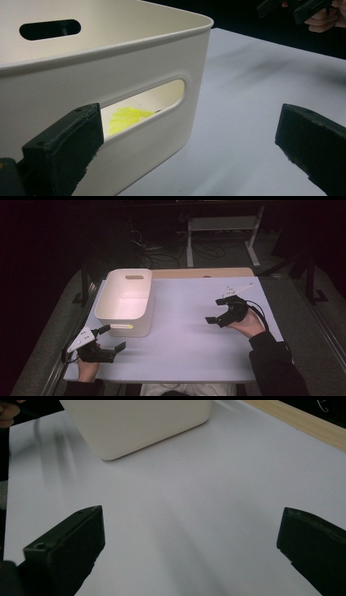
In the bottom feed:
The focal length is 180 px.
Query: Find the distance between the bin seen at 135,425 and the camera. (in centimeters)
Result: 28.6
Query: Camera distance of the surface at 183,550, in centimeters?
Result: 21.0
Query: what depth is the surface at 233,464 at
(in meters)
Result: 0.287
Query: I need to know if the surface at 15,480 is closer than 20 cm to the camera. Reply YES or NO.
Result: NO
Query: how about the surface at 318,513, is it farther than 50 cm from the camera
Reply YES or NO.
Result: NO
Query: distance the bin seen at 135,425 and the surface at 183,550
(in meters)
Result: 0.209
